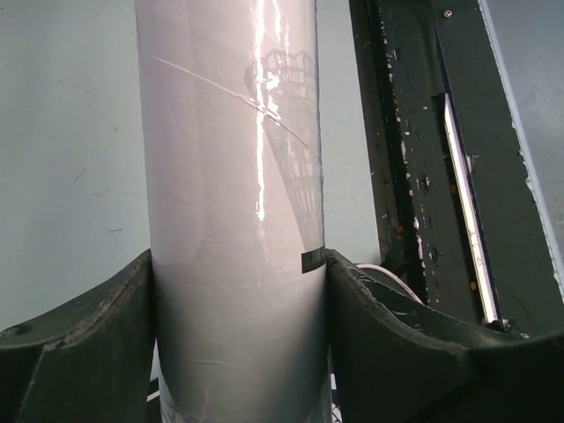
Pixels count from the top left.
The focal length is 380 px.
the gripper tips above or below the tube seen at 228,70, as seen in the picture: Below.
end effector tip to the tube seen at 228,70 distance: 7.2 cm.
